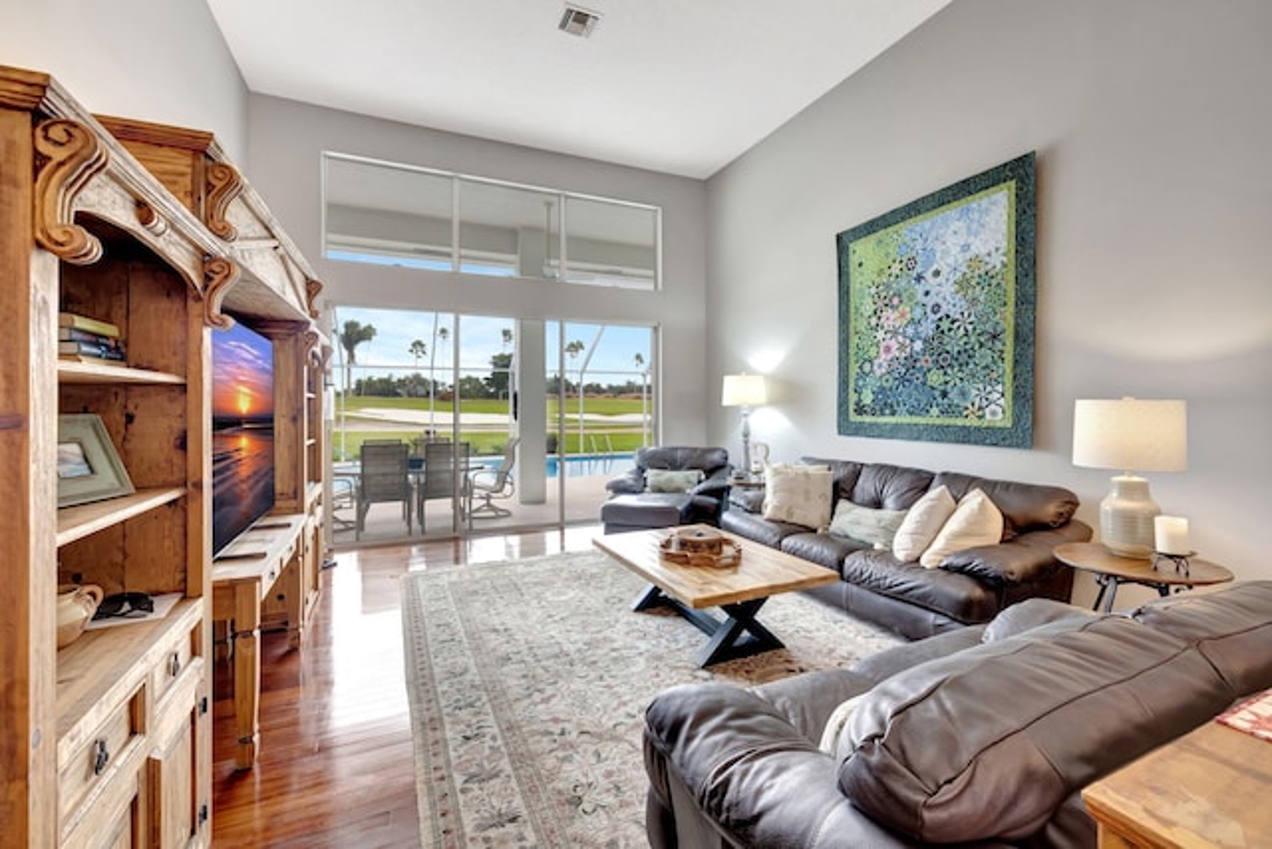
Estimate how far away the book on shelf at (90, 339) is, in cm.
127.1
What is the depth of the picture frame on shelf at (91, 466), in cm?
131.1
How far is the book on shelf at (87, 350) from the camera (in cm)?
128.7
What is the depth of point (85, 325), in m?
1.27
